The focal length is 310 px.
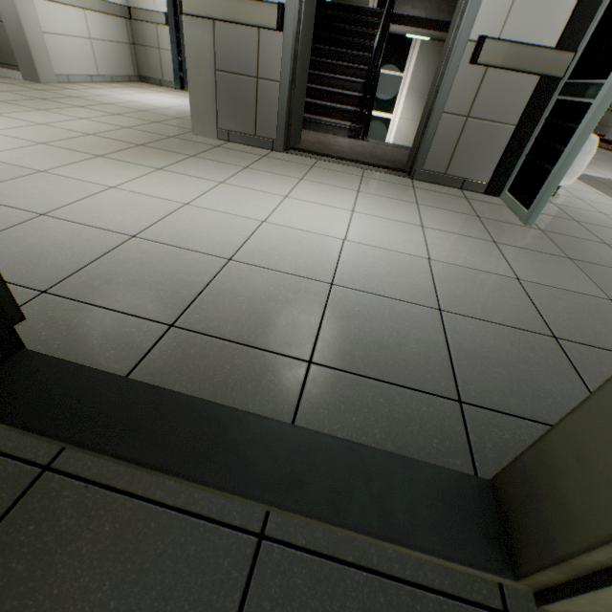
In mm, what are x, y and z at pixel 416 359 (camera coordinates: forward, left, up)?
(1113, -402, -193)

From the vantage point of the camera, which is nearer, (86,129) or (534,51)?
(534,51)

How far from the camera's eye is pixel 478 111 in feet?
9.02

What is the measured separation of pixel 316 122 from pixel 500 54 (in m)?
2.63

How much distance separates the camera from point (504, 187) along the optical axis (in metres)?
3.02

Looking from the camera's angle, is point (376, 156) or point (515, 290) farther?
point (376, 156)

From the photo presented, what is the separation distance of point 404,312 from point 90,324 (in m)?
1.19

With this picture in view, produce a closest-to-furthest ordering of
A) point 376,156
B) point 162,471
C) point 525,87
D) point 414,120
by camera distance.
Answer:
point 162,471, point 525,87, point 376,156, point 414,120

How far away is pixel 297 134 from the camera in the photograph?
3611 mm

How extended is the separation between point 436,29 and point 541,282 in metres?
6.60

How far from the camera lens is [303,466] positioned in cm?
73

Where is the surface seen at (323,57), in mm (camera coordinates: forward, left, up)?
(5281, -305, 4283)

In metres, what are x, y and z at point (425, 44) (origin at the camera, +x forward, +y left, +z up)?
(7.11, -2.77, 6.08)

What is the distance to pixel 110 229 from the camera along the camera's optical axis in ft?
5.03

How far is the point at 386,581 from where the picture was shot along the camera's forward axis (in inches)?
24.0

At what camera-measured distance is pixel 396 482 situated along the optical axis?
0.73 meters

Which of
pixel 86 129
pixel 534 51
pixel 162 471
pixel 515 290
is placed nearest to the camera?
pixel 162 471

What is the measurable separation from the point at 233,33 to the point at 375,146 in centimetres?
227

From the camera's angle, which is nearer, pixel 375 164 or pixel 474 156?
pixel 474 156

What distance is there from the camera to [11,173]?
189cm

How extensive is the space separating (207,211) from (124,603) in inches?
68.3

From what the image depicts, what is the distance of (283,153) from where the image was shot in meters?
3.28

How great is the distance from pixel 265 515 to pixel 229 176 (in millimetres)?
2368
